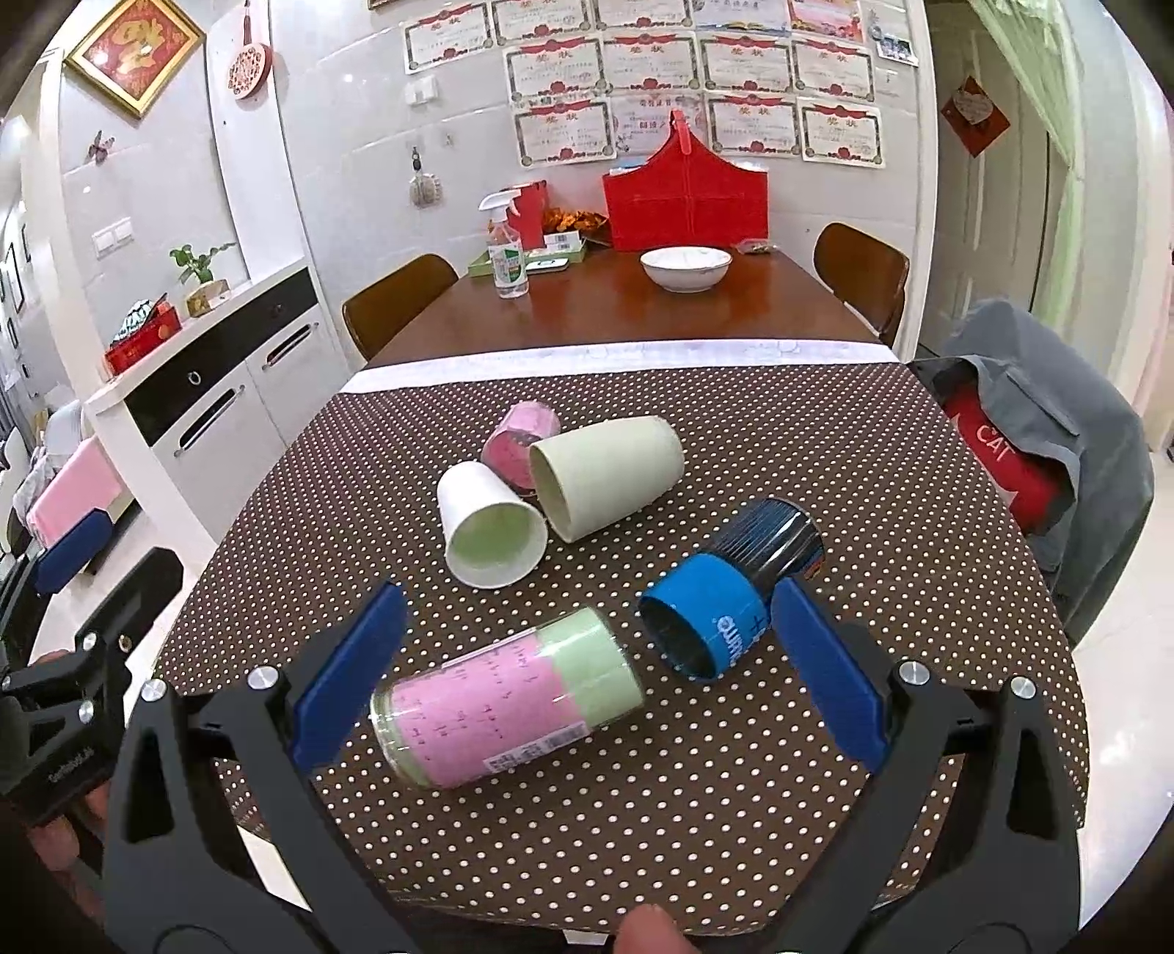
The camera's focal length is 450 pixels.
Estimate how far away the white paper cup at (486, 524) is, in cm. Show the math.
Physical span ≈ 7.2 cm
Endpoints: (441, 531), (542, 516)
Apparent span = √((542 − 441)² + (531 − 516)²) = 102 px
Distance = focal length × physical span / apparent span = 450 × 7.2 / 102 = 31.8 cm
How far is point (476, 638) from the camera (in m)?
0.292
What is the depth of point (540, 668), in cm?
20.3
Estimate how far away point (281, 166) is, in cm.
107.4
